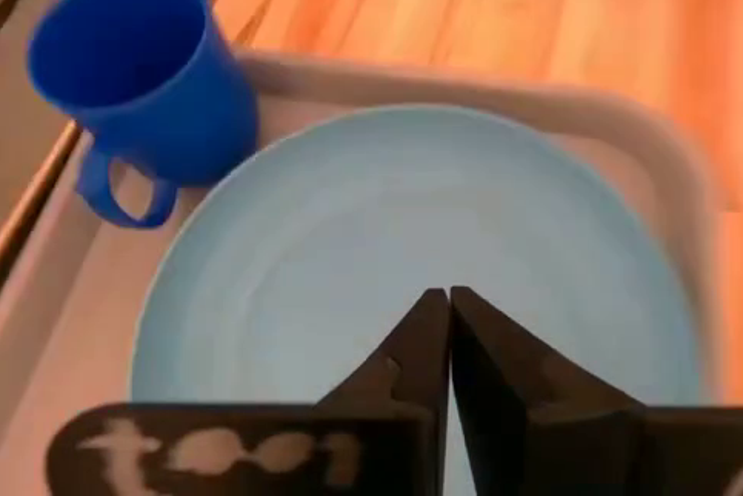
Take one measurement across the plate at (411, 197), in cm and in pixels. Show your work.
Actual span ≈ 25.5 cm
Edges: (169, 252), (662, 255)
Span in pixels = √((662 − 169)² + (255 − 252)²) = 493 px
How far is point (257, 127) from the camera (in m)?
0.302
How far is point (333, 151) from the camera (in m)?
0.293
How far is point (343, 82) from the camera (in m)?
0.310
